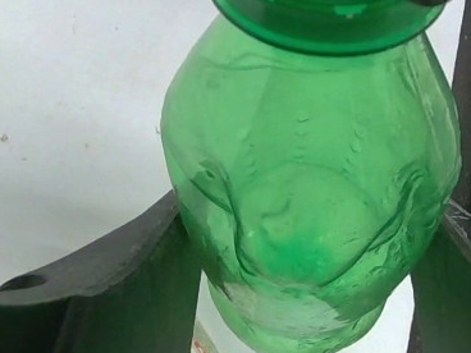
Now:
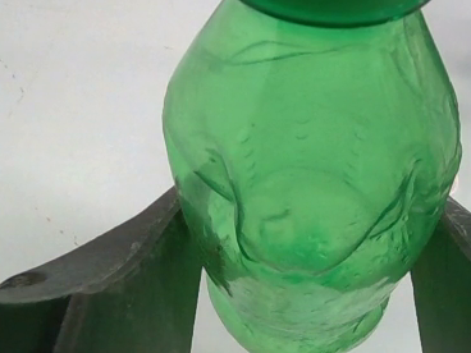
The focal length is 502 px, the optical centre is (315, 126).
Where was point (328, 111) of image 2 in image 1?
moved
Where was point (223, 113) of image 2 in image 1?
moved
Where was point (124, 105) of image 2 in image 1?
out of view
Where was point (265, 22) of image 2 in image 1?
moved
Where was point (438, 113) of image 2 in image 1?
moved
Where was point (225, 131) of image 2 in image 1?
moved
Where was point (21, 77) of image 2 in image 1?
out of view
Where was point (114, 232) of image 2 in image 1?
on the gripper
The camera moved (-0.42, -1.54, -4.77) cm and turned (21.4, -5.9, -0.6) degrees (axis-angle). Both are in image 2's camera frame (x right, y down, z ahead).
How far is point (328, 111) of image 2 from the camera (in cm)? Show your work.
In image 1: it moved, so can't triangulate
Depth ≈ 8.0 cm
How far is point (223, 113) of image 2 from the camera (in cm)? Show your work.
In image 1: it moved, so can't triangulate
Depth ≈ 8.6 cm
